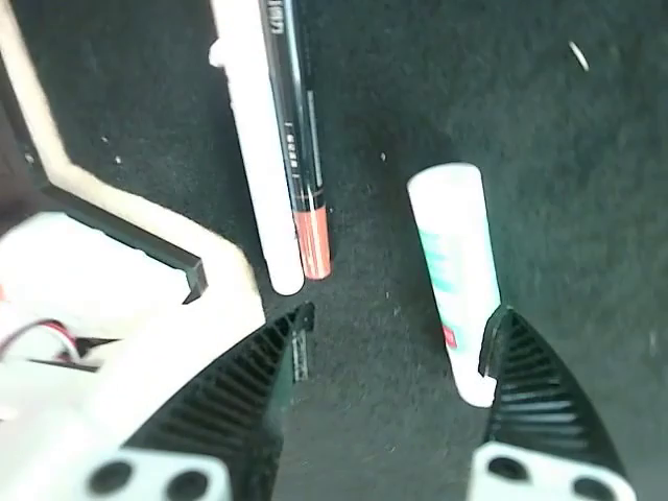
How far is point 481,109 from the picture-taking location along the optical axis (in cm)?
13.7

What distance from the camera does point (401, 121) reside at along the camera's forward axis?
0.14 meters

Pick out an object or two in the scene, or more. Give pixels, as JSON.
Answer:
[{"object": "white pen", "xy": [251, 158]}, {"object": "brown pen", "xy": [296, 158]}, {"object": "green label", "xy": [454, 270]}]

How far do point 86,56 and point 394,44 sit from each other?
103 millimetres

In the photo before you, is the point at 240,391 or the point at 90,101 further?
the point at 90,101

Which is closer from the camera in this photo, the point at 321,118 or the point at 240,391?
the point at 240,391

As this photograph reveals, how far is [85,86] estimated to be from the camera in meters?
0.16

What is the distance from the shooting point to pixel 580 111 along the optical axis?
13.3 cm

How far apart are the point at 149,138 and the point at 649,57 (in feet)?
0.51

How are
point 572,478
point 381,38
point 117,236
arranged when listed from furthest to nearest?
point 117,236 > point 381,38 > point 572,478

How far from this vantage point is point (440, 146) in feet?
0.47

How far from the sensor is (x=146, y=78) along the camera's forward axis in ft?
0.51

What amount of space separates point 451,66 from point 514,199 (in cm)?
4.5

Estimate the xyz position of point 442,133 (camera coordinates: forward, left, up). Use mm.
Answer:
(143, -29, 36)

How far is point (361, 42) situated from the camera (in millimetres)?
133

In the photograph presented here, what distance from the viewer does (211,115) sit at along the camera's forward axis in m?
0.16

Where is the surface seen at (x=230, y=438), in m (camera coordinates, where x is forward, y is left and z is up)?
(0.088, 0.022, -0.035)
